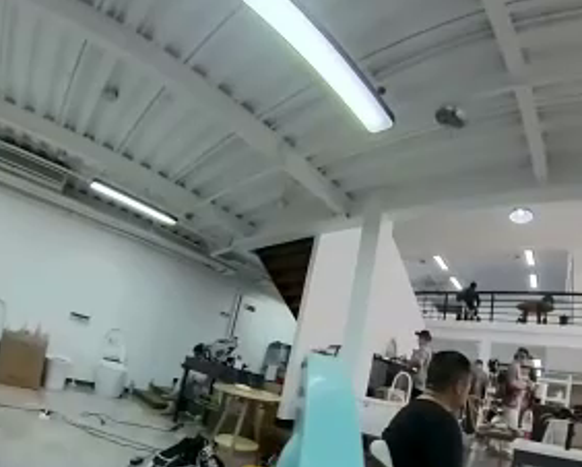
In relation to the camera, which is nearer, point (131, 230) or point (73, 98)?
point (73, 98)

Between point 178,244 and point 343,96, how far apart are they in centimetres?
393.1

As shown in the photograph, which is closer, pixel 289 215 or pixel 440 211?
pixel 440 211

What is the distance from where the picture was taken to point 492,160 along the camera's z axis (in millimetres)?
2451

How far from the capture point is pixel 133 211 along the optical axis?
16.087 ft

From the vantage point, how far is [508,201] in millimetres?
2400

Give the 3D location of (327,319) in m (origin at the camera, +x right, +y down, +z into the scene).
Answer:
(0.445, 1.016, 3.652)

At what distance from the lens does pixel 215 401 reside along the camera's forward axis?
3.349 m

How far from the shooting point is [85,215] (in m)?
4.480

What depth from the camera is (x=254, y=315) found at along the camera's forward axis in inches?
204.12

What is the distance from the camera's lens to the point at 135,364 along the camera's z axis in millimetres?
4450

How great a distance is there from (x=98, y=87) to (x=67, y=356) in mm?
3756

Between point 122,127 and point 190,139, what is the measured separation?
0.737 meters

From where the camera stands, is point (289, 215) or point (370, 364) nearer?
point (370, 364)

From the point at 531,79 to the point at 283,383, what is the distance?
3.725 metres

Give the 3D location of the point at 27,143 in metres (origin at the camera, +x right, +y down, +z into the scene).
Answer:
(-3.307, -1.372, 3.420)

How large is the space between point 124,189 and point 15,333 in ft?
7.876

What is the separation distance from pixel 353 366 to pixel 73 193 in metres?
4.759

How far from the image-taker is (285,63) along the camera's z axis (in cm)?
219.7

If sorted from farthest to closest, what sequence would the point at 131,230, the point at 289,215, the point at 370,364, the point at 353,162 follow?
the point at 131,230, the point at 289,215, the point at 353,162, the point at 370,364

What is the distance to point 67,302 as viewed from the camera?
13.282 feet

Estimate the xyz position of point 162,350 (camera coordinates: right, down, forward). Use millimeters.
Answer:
(-2204, 1879, 4750)

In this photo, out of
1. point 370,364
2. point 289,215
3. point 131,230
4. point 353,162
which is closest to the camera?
point 370,364
